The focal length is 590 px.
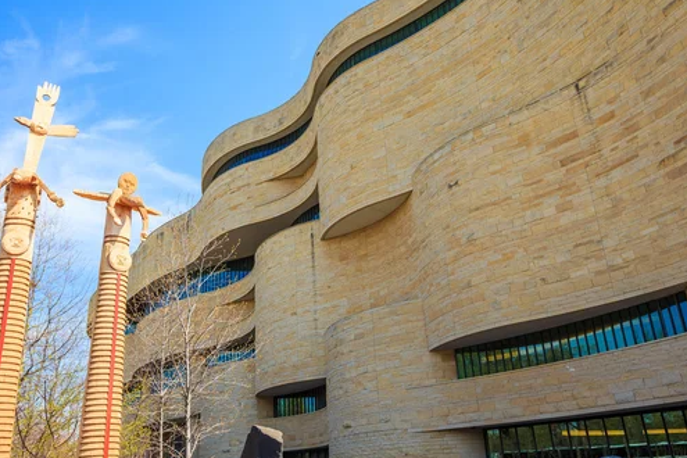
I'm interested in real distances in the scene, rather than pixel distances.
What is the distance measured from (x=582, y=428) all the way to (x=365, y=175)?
42.7 feet

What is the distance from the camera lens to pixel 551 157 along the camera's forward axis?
1806 centimetres

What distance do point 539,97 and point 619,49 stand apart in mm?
3448

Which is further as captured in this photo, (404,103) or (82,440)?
(404,103)

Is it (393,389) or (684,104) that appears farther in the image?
(393,389)

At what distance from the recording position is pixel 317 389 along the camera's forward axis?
103ft

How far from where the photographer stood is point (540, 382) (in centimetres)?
1784

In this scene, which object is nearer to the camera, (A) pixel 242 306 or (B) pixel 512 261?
(B) pixel 512 261

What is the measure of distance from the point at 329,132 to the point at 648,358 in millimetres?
17694

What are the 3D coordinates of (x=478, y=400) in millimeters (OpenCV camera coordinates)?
(4378, 5577, 19289)

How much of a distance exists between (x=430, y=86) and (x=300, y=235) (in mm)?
10256

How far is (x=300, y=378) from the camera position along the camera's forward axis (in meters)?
27.8

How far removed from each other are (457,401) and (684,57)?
12294 millimetres

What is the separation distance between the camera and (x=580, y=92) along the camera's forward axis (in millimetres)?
17733

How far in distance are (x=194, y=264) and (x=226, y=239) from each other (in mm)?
4490

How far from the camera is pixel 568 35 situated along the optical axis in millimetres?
19751

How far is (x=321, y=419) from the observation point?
29.1 m

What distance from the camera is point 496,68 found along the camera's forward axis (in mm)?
22499

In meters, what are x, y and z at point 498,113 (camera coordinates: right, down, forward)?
(5.84, -4.36, 22.05)

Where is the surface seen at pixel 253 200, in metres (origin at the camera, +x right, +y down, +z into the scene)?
(-5.70, -1.80, 36.85)

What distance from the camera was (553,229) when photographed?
17510 millimetres

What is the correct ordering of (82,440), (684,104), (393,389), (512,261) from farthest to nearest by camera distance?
(393,389) → (512,261) → (684,104) → (82,440)

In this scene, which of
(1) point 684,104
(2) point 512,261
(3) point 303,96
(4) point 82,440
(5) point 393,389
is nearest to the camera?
(4) point 82,440
